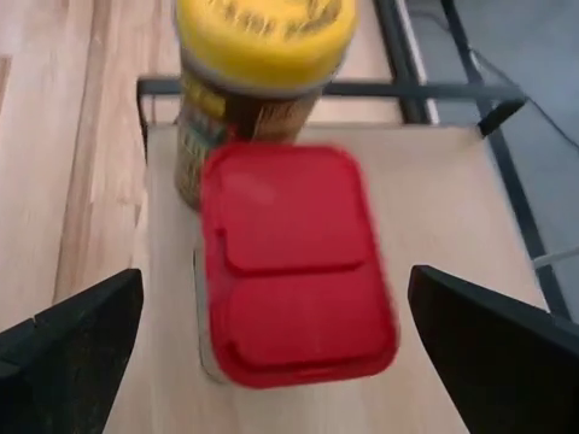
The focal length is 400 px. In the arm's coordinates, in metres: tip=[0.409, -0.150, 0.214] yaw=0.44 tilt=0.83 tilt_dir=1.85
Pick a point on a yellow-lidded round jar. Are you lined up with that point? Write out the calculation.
Yellow-lidded round jar: at (262, 46)
Going straight down, the gripper lands at: (280, 285)
Offset right in the picture ≈ -0.013 m
Offset up in the picture ≈ 0.046 m
Picture right, in the arm's axes = (cos(yaw), sin(yaw)) = (cos(0.44), sin(0.44)) = (0.905, 0.426)
Picture up, in the arm's axes = (-sin(yaw), cos(yaw)) = (-0.426, 0.905)
Move = offset right · picture right + offset up · picture up = -0.013 · (0.905, 0.426) + 0.046 · (-0.426, 0.905) = (-0.031, 0.036) m
New position = tip + move = (0.409, -0.150) + (-0.031, 0.036) = (0.378, -0.114) m
Distance to move = √((-0.031)² + 0.036²) = 0.048 m
Lined up (within 0.02 m)? 0.048 ≥ 0.02, so no
